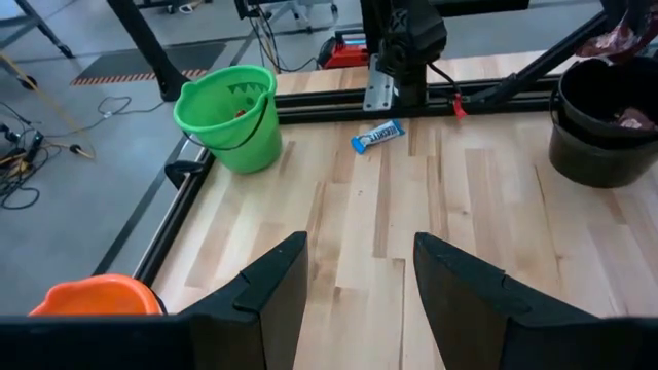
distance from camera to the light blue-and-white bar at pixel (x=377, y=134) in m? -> approx. 0.57 meters
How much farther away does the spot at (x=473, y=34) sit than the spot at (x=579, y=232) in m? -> approx. 1.86 meters
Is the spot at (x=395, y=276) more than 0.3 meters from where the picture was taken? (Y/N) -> Y
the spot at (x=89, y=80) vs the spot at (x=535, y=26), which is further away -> the spot at (x=89, y=80)
